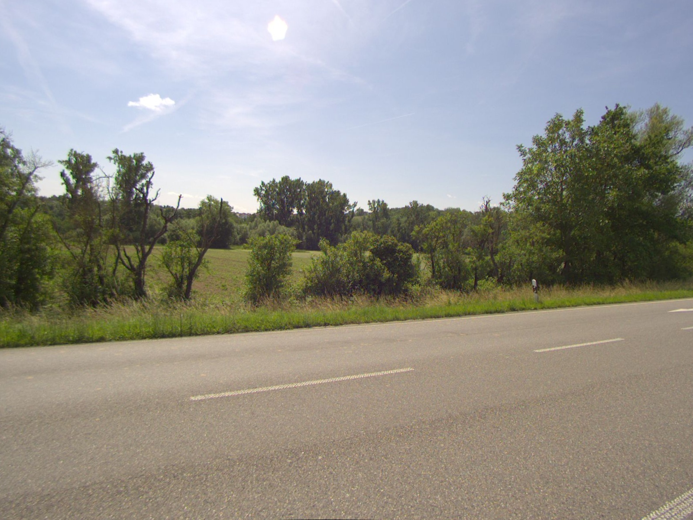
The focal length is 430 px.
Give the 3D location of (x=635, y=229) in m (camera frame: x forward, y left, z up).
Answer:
(33.87, -22.27, 2.26)

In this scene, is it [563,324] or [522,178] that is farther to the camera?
[522,178]

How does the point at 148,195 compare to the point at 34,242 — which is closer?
the point at 34,242

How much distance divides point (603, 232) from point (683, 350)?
25.8m

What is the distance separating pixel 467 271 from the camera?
82.7 ft

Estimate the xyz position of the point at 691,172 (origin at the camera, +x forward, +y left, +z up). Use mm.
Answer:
(38169, -29868, 7281)

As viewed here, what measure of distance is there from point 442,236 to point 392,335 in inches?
727

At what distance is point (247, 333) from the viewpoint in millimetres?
8403

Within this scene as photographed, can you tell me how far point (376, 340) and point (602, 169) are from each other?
28826 millimetres

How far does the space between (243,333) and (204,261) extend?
8.81 meters

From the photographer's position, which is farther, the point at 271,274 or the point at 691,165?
the point at 691,165

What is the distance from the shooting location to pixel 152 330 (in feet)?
26.9

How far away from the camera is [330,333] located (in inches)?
342

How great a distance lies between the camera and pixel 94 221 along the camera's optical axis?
583 inches

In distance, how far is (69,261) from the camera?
13.1 metres

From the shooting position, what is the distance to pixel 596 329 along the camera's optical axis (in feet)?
32.5

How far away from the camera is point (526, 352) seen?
730 cm

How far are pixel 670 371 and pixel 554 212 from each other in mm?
26250

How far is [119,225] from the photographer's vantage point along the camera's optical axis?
13.5 m

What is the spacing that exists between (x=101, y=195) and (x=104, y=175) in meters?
0.81

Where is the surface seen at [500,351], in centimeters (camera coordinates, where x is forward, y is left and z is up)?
(735, -260, -150)

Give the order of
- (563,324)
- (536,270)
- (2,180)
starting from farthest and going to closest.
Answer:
(536,270) → (2,180) → (563,324)

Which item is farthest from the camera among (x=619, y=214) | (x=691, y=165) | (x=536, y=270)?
(x=691, y=165)
